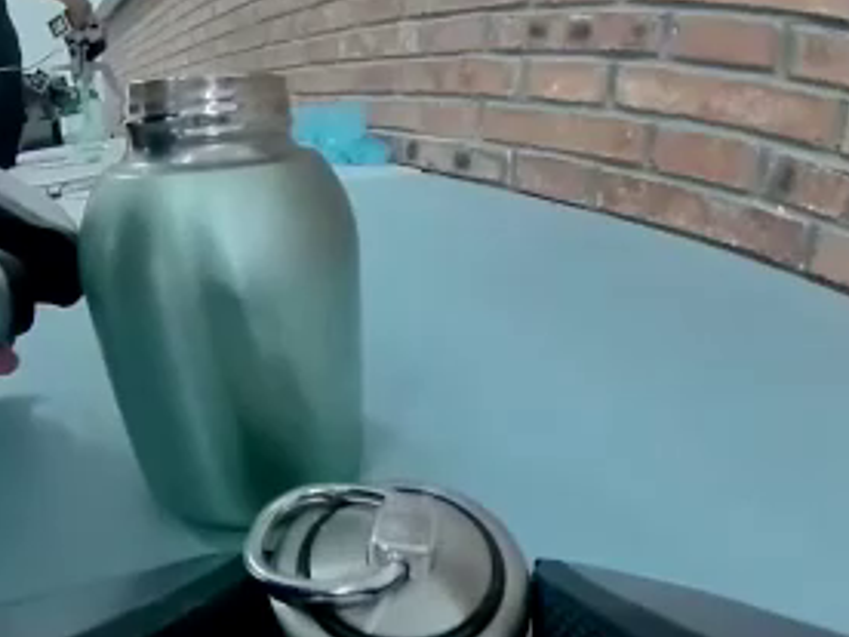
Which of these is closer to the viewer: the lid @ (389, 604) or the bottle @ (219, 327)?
the lid
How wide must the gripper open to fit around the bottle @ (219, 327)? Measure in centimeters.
approximately 6.4 cm
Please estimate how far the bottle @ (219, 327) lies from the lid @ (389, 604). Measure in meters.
approximately 0.064 m
